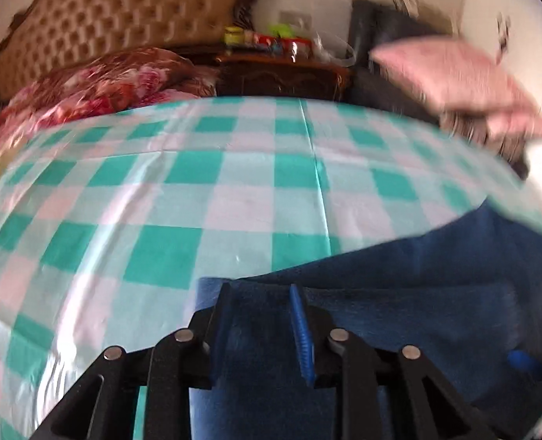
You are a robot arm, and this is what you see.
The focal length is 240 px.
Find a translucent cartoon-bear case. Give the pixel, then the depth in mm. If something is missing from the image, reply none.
none
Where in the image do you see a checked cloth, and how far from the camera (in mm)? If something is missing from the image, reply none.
column 185, row 193, 223 mm
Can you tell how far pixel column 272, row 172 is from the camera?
251 mm
